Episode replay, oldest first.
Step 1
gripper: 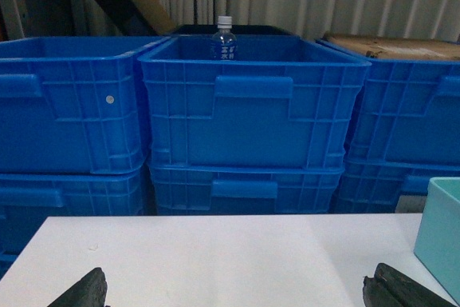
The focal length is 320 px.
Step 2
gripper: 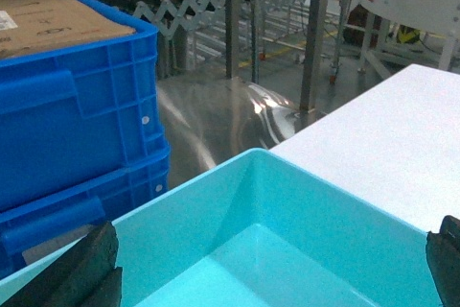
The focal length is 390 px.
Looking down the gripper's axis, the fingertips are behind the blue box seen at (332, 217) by 20.4 cm.
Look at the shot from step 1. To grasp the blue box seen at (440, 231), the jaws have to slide right.
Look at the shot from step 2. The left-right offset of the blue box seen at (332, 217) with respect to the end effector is 7.6 cm to the right.
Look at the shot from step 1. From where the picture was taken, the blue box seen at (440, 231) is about 36.0 cm away.
